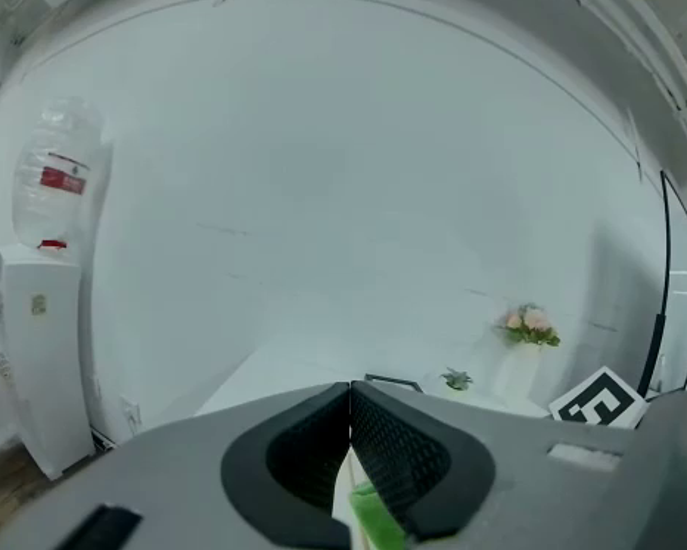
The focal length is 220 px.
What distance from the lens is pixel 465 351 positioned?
0.612 m

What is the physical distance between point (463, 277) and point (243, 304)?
63.1cm

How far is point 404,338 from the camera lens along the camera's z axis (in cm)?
60.4

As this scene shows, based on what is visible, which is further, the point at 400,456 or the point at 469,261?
the point at 469,261

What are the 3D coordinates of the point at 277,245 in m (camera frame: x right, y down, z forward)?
(-0.177, -0.079, 0.585)

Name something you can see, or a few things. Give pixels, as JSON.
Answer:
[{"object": "white water dispenser", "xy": [46, 333]}]

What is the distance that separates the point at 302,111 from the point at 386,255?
0.508 metres

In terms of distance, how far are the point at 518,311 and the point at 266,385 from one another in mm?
746

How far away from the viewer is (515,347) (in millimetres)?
604

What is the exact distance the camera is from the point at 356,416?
0.319ft

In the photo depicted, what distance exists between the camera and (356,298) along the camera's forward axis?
1.951 ft

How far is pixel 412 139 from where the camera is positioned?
0.587 m

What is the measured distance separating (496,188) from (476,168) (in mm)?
90

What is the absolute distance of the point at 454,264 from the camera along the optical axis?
0.600 metres

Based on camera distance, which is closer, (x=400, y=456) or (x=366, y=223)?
(x=400, y=456)

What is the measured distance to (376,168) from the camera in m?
0.586

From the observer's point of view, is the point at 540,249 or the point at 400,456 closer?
the point at 400,456

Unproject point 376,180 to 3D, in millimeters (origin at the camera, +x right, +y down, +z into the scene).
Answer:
(92, -265, 587)
